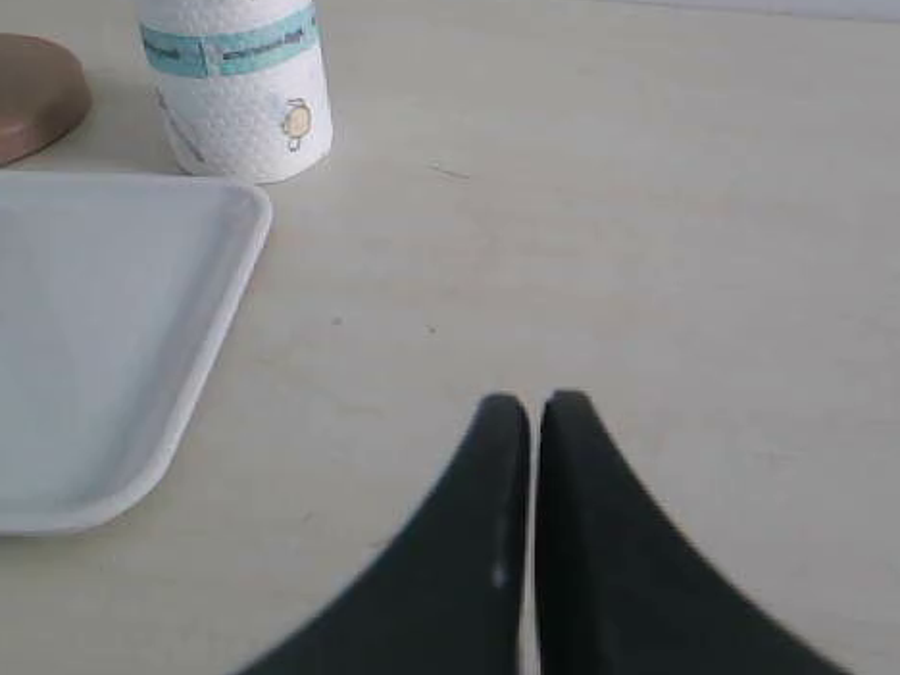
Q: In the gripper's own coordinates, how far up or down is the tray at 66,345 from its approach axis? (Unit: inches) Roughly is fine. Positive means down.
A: 4
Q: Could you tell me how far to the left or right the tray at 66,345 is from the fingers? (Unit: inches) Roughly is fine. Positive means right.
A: -7
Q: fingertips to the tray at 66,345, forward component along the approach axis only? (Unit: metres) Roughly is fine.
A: 0.23
